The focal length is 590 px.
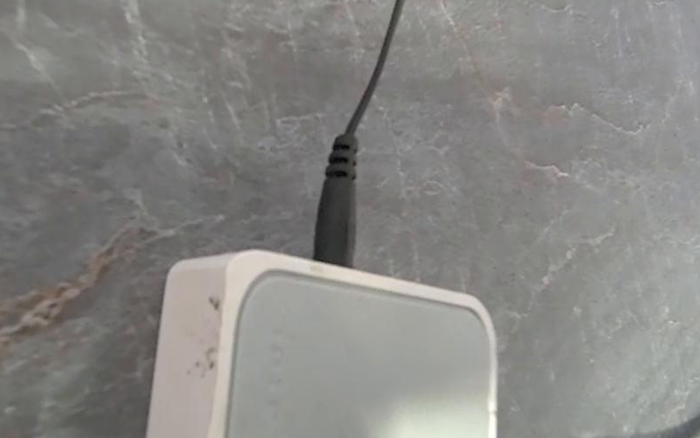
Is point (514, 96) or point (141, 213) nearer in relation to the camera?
point (141, 213)

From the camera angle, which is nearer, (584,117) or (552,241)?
(552,241)

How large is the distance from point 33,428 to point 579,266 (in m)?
0.173

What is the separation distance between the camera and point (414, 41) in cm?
16.2

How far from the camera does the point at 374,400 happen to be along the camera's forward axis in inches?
4.21

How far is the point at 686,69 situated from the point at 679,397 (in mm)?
136

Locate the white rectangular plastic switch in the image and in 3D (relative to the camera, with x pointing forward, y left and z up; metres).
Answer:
(325,426), at (0.099, 0.005, -0.032)

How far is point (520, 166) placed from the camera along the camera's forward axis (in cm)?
19.0

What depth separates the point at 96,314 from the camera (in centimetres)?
9.7

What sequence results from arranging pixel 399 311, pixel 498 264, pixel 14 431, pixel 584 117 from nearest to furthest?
pixel 14 431 < pixel 399 311 < pixel 498 264 < pixel 584 117

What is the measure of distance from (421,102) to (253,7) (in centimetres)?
5.5

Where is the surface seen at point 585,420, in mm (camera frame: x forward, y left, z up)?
(200, -72, -59)

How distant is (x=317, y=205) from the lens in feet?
0.436

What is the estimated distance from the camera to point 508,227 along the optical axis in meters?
0.183

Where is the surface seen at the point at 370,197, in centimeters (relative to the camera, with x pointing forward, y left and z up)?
(14.5, -0.4, 0.5)

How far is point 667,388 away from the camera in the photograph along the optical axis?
0.790 feet

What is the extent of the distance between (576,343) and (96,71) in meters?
0.165

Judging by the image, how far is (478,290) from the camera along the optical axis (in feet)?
0.557
